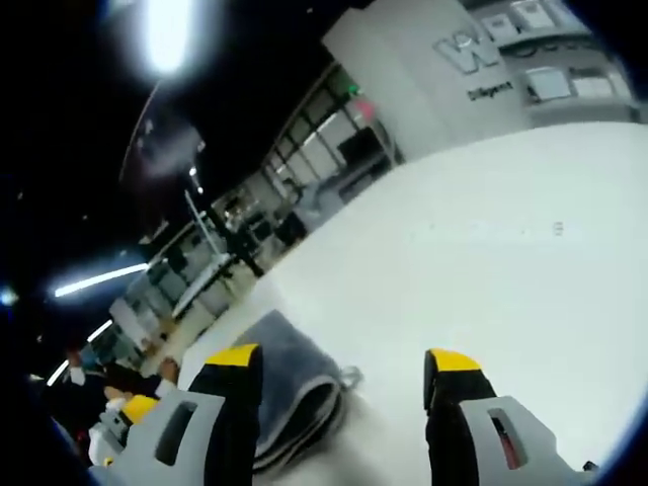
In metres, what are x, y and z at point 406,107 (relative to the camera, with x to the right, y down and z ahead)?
(0.789, -1.676, 1.978)

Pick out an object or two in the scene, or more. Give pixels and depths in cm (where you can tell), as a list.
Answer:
- pale grey wall panel (406, 70)
- bright round lamp (167, 30)
- wide white table (507, 262): 17.6 cm

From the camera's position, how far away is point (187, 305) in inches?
19.91

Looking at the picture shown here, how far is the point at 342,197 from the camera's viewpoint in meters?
2.18

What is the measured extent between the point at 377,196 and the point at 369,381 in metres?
0.61

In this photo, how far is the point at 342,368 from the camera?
202 mm

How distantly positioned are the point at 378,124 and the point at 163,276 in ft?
20.20

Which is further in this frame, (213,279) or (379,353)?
(213,279)

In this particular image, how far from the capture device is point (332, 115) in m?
3.41

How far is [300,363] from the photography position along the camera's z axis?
15.6 cm

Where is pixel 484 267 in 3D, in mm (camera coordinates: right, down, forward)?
(159, 16, 194)

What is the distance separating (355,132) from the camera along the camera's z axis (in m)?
3.38

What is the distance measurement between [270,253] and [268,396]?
4151 mm

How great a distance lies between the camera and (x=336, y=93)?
2997 millimetres

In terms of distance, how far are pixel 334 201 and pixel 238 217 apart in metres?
2.66

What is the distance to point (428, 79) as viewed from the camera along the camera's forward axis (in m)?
1.60

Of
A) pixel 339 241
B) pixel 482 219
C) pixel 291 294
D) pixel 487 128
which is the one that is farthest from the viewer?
pixel 487 128

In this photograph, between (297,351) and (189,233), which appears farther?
(189,233)
